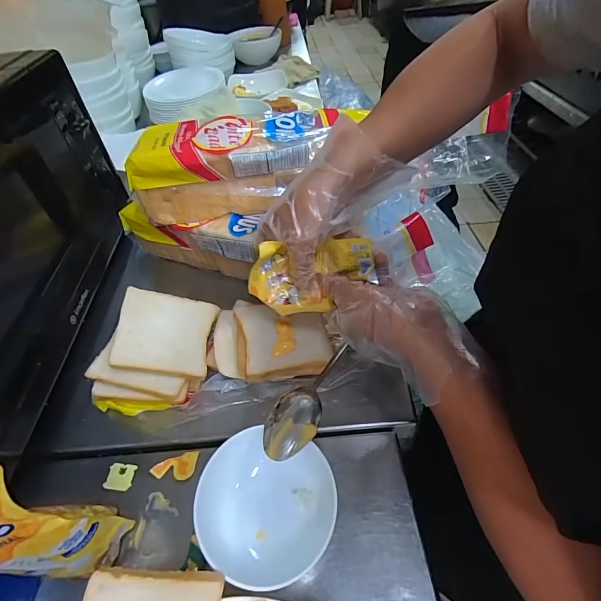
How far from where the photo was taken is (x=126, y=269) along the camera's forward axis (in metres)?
0.525

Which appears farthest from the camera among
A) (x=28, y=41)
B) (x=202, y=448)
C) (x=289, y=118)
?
(x=28, y=41)

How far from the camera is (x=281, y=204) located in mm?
347

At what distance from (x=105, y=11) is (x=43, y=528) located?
75.6cm

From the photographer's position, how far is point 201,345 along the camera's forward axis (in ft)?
1.234

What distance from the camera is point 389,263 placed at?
14.47 inches

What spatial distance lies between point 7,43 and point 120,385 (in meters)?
0.612

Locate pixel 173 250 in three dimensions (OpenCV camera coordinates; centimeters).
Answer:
(-18.0, -7.3, 50.5)

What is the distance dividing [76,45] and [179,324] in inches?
21.05

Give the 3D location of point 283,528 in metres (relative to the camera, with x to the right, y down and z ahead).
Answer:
(-0.014, 0.187, 0.312)

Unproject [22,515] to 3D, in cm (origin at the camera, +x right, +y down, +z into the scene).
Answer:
(-16.4, 12.6, 21.8)

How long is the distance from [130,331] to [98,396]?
0.069m

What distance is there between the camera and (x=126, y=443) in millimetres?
368

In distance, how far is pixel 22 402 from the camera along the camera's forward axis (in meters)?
0.390

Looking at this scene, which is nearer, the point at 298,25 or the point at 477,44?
the point at 477,44

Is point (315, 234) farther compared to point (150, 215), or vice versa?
point (150, 215)

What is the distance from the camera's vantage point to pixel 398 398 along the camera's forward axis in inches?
14.80

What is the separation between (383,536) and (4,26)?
0.846m

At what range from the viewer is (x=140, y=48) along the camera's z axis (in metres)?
0.888

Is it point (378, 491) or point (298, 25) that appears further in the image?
point (298, 25)

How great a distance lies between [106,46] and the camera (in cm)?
61.1

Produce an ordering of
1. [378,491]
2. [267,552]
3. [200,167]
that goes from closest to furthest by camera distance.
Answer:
[267,552] < [378,491] < [200,167]

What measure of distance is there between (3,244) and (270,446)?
1.468ft
